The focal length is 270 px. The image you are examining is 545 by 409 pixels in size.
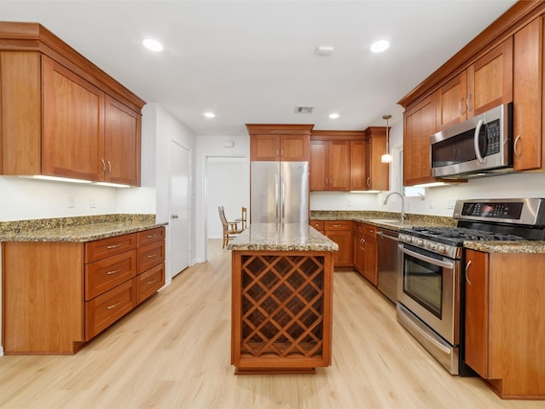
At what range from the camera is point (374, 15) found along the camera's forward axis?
1813 mm

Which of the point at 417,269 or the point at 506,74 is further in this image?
the point at 417,269

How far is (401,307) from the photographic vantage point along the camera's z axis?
258 cm

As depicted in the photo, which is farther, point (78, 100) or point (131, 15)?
point (78, 100)

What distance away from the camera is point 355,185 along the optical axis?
486cm

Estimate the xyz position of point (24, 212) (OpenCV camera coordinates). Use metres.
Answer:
(-2.06, 0.06, 2.29)

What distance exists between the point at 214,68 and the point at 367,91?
1.73m

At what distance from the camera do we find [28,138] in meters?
2.12

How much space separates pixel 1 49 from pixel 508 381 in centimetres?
420

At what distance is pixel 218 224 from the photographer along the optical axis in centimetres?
850

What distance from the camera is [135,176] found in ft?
11.3

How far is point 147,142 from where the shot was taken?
3590 millimetres

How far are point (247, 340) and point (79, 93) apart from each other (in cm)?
262

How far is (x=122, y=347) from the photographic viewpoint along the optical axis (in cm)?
224

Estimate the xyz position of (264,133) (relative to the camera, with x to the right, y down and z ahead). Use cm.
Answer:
(-12, -119, 448)

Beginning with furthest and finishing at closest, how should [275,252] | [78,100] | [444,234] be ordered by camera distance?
[78,100]
[444,234]
[275,252]

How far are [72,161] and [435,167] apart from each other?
11.2 ft

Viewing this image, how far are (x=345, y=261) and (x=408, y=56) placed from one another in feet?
10.4

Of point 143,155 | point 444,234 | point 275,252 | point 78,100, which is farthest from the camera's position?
point 143,155

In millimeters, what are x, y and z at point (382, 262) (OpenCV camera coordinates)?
(1370, 724, 3262)

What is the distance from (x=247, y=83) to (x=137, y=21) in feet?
3.89

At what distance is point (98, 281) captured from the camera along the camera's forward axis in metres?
2.29

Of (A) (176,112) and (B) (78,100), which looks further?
(A) (176,112)
